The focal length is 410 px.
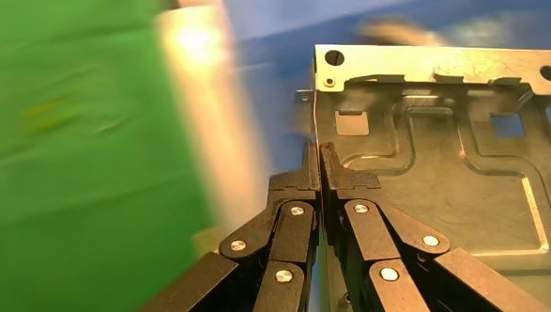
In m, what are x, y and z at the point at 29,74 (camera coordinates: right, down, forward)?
(-0.369, -0.122, 0.632)

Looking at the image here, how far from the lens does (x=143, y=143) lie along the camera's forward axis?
60.3 cm

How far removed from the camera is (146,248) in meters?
0.516

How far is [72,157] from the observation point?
1.884 feet

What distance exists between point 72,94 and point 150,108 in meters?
0.115

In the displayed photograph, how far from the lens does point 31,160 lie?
56.6cm

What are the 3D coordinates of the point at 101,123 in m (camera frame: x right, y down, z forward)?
(-0.253, -0.047, 0.611)

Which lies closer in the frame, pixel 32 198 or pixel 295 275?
pixel 295 275

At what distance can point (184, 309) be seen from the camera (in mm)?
81

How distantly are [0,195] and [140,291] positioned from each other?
0.222 m

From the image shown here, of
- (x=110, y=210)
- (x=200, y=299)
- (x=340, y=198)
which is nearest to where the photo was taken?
(x=200, y=299)

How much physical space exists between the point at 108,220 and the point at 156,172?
8.9cm

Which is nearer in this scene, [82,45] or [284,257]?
[284,257]

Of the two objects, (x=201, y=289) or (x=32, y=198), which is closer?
(x=201, y=289)

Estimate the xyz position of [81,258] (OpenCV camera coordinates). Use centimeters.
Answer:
(-23.1, 12.3, 50.1)

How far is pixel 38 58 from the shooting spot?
648 millimetres

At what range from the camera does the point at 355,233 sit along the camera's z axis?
101 millimetres

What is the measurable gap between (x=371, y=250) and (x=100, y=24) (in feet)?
2.385

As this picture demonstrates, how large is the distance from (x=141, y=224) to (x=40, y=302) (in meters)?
0.134

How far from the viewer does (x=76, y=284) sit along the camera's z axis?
485 millimetres

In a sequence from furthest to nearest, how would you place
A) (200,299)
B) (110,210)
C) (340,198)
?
(110,210) > (340,198) > (200,299)

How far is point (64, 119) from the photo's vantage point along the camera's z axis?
60.1cm

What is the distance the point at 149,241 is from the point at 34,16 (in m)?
0.446
